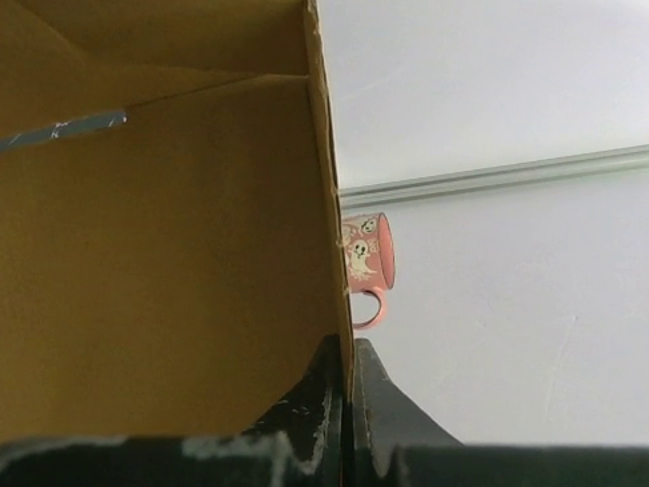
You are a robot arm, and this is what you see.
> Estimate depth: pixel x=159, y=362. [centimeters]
15.7cm
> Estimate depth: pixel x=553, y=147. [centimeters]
78.3cm
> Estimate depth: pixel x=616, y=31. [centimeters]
63.4cm
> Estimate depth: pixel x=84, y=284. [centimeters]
15.9cm
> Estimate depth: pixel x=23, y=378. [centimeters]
16.0cm
